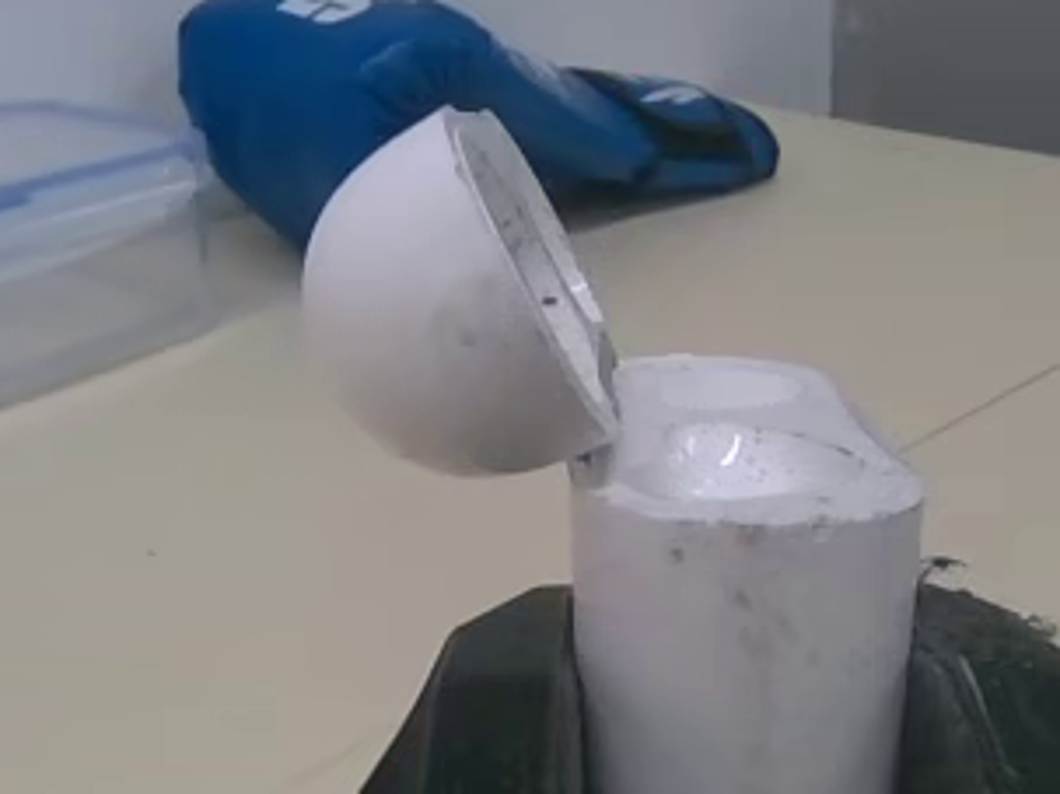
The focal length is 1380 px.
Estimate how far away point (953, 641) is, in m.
0.081
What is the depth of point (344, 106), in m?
0.526
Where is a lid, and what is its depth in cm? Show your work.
Location: (428, 295)
Edges: (370, 155), (528, 471)
Size in the image = sqrt((528 - 370)**2 + (471 - 155)**2) = 353 px
Actual size ~ 2.0 cm
Depth = focal length * actual size / size in the image = 1380 * 2.0 / 353 = 7.8 cm
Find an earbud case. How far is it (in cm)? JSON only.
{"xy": [746, 676], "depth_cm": 7.4}
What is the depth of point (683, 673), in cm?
7.5
